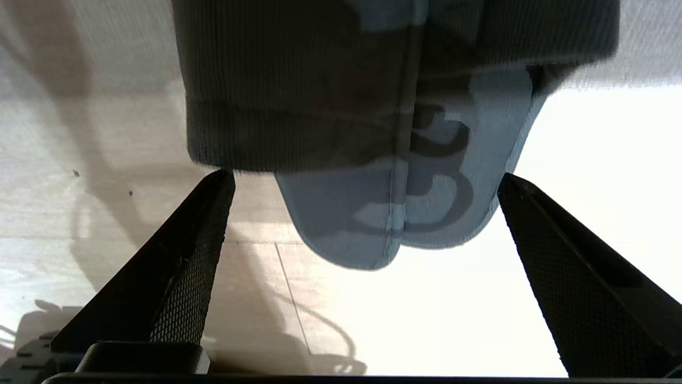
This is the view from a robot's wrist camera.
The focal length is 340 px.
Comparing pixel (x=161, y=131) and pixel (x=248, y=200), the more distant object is pixel (x=248, y=200).
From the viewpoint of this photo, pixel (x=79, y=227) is 26.3 cm away.
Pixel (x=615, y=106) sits 16.6 cm from the camera.
